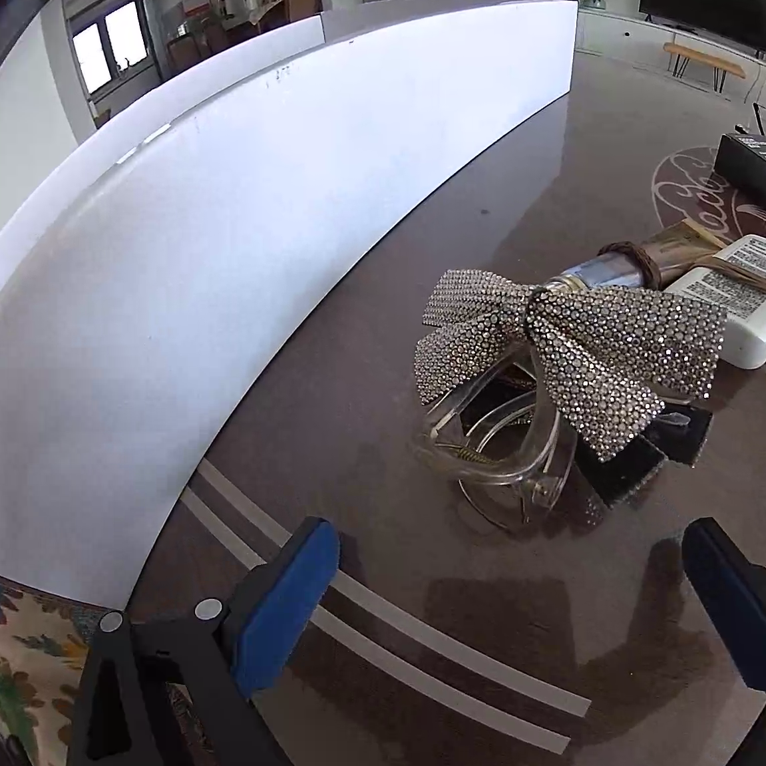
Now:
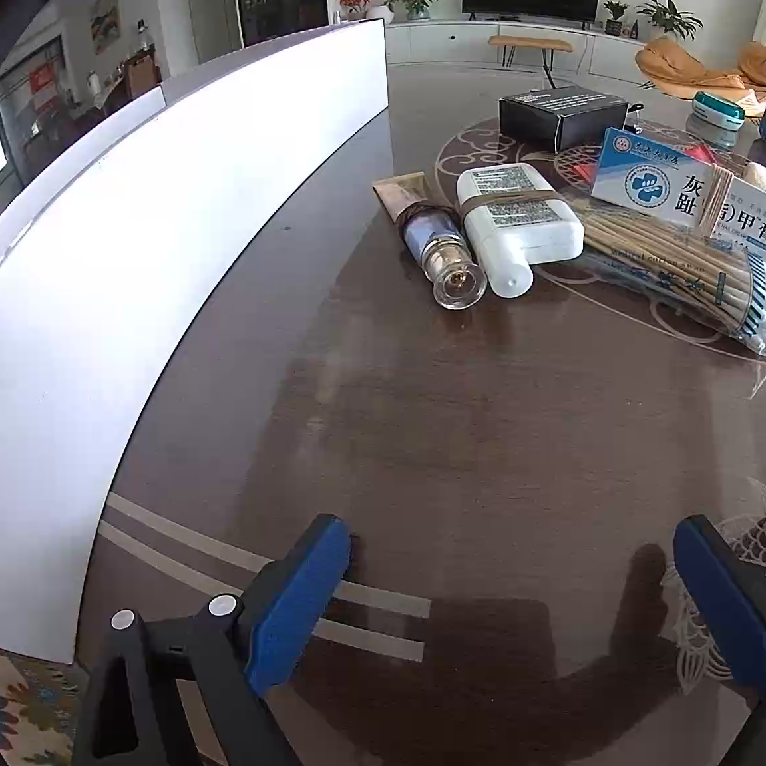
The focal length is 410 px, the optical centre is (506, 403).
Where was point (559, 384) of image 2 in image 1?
[761, 502]
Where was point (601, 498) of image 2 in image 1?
hidden
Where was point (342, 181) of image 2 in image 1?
[548, 174]
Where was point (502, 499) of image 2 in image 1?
[686, 616]
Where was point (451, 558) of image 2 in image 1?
[623, 665]
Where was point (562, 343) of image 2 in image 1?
out of view
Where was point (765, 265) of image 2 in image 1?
out of view
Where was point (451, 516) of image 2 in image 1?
[635, 623]
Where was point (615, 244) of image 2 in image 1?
out of view
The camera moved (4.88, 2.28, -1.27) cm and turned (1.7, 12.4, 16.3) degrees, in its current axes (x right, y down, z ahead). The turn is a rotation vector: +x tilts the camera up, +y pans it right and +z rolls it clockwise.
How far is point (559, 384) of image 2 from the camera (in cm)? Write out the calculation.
In image 1: (761, 502)
Lens distortion: too large to triangulate
Depth by eye ≈ 14.9 cm
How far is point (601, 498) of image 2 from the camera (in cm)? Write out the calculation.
In image 1: hidden, so can't triangulate
Depth by eye ≈ 12.7 cm
